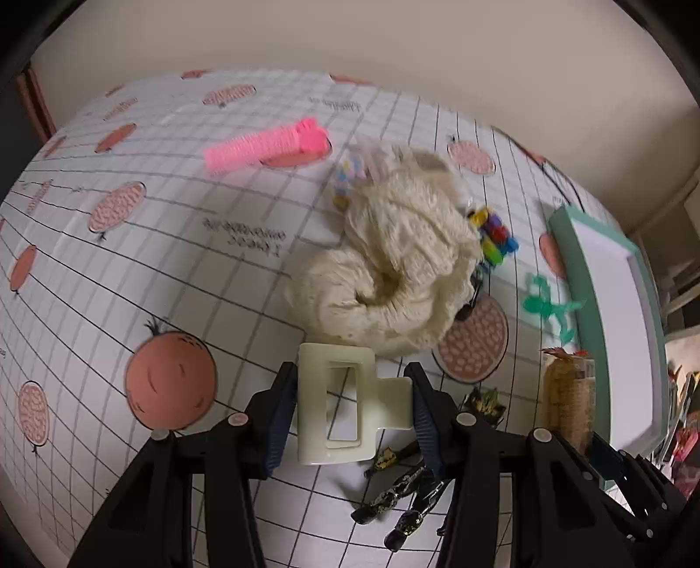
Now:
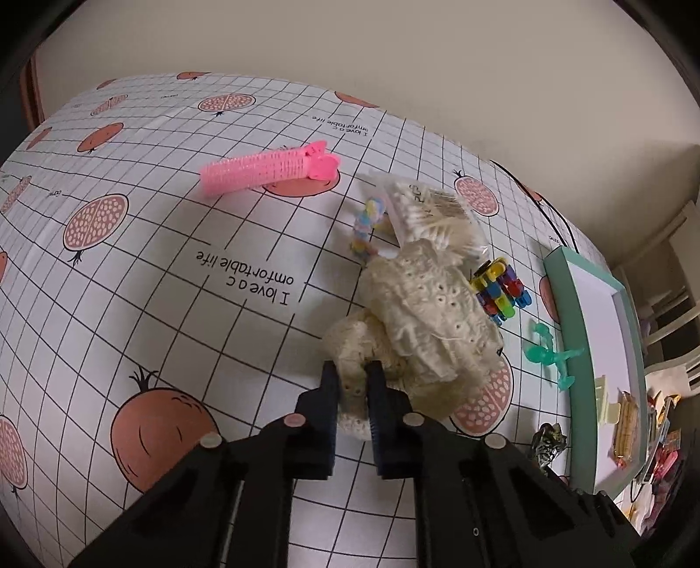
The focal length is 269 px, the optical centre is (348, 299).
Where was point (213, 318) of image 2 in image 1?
[216, 271]
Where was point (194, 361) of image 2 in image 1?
[199, 306]
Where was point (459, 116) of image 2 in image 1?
[454, 86]
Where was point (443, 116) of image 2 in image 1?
[439, 88]
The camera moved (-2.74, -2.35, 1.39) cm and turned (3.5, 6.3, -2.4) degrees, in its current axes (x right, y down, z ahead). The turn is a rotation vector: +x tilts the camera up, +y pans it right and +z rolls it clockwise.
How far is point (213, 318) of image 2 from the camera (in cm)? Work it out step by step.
In image 1: (216, 271)
Lens distortion: too large to triangulate
Estimated depth ≈ 13.5 cm
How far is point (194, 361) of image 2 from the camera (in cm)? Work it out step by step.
In image 1: (199, 306)
Lens distortion: too large to triangulate
Estimated depth ≈ 12.3 cm
